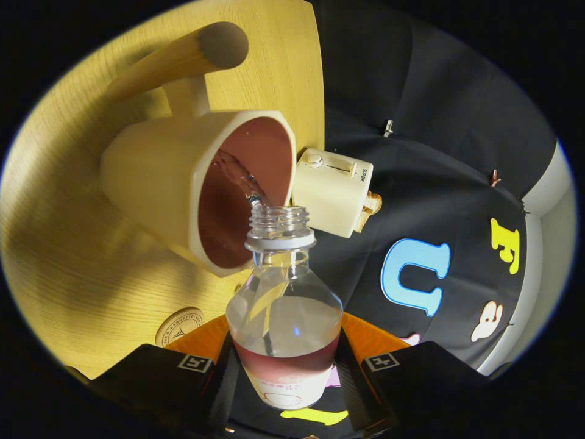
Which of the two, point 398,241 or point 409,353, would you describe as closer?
point 409,353

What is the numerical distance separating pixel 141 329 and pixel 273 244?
0.198 meters

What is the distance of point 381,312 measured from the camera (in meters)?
0.564

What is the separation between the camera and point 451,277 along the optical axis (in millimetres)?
576

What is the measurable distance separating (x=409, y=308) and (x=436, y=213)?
480 mm

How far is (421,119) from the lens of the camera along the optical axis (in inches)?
30.17

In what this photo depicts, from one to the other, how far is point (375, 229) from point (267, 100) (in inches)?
24.99

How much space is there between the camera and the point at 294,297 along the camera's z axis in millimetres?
87

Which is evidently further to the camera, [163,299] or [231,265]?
[163,299]

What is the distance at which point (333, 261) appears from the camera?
26.52 inches

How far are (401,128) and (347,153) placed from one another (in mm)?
377

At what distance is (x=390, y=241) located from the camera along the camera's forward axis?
685 millimetres

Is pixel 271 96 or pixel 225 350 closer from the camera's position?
pixel 225 350

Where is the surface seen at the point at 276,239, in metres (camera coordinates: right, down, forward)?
(-0.007, 0.010, 0.087)

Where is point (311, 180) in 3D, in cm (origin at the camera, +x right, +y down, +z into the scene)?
(3.7, -8.7, 37.5)

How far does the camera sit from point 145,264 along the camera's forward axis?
0.143 meters

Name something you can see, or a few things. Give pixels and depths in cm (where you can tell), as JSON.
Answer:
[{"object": "clear plastic bottle", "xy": [284, 317]}, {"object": "round coaster", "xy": [179, 326], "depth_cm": 18.5}, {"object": "wooden counter", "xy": [59, 256]}, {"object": "cream cup", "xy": [200, 183]}, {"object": "small cream toaster", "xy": [330, 192], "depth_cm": 36.8}]

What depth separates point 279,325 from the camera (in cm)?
8.0
